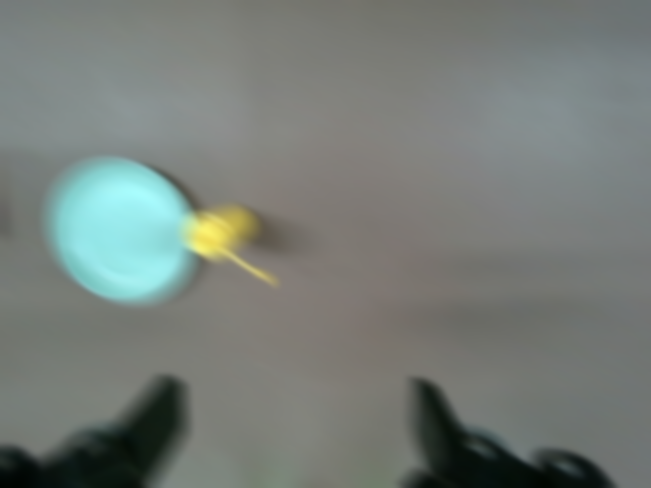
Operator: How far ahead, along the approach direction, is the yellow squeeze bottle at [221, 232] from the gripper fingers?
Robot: 25.6 centimetres.
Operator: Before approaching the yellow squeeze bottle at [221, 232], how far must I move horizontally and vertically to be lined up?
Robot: 9.8 centimetres to the left and 4.5 centimetres up.
